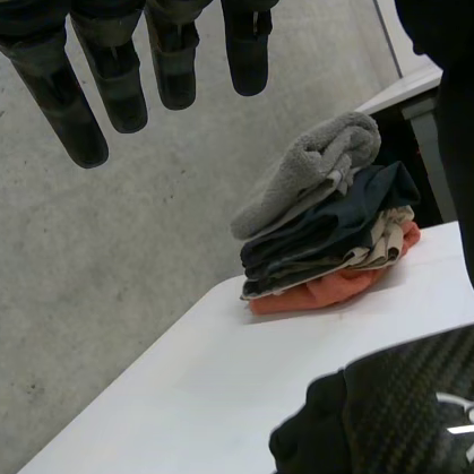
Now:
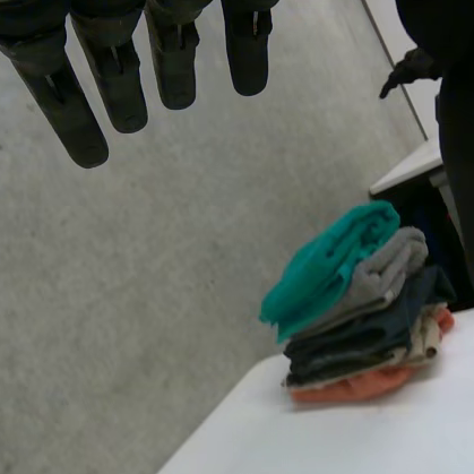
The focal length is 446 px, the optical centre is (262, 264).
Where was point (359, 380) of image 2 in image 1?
[319, 285]
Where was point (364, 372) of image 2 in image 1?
[325, 275]
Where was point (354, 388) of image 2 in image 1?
[315, 295]
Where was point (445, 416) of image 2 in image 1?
[406, 318]
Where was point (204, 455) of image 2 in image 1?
[158, 366]
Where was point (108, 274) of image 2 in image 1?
[54, 176]
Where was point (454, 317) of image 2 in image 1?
[420, 232]
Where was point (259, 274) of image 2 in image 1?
[222, 194]
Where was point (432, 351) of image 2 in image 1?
[394, 252]
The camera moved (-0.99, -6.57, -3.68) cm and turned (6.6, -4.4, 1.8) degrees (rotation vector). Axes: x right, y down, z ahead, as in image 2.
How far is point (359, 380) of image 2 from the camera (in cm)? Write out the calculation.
Same point in image 1: (319, 285)
Lens distortion: small
With the camera's turn undone = (319, 285) rotated by (-6.6, 4.4, -1.8) degrees = (357, 335)
Shift in y = 335 - 380 = -45 px
Pixels from centre = 335 - 264 = 71 px
Depth = (focal length × move down - pixels from centre × move ahead) / shift = (446 × (-6.57) - 71 × (-3.68)) / (-45) = (-2930.22 - (-261.28)) / (-45) = -2668.94 / (-45) = 59.3 cm
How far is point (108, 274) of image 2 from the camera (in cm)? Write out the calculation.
Same point in image 1: (54, 176)
Lens distortion: small
With the camera's turn undone = (54, 176) rotated by (-6.6, 4.4, -1.8) degrees = (95, 236)
Shift in y = 236 - 274 = -38 px
Pixels from centre = 236 - 264 = -28 px
Depth = (focal length × move down - pixels from centre × move ahead) / shift = (446 × (-6.57) - (-28) × (-3.68)) / (-38) = (-2930.22 - 103.04) / (-38) = -3033.26 / (-38) = 79.8 cm
